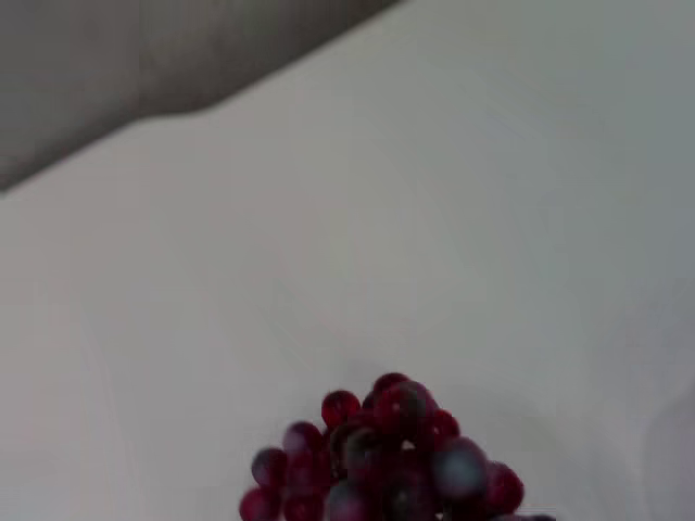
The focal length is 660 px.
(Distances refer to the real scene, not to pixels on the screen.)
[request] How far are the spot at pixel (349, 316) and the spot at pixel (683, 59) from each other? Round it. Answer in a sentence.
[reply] Measured in 3D, the distance from the spot at pixel (349, 316) to the spot at pixel (683, 59) is 23 cm.
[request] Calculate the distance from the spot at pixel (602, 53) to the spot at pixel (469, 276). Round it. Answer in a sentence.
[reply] As the crow flies, the spot at pixel (602, 53) to the spot at pixel (469, 276) is 15 cm.
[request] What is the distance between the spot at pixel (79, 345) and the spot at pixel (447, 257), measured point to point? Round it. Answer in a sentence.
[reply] Between the spot at pixel (79, 345) and the spot at pixel (447, 257), the distance is 19 cm.
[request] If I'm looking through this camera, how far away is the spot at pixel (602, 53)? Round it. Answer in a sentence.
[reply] The spot at pixel (602, 53) is at a depth of 37 cm.
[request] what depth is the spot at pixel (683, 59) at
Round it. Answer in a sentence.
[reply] The spot at pixel (683, 59) is at a depth of 36 cm.
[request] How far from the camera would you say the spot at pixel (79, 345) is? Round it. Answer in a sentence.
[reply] The depth of the spot at pixel (79, 345) is 33 cm.
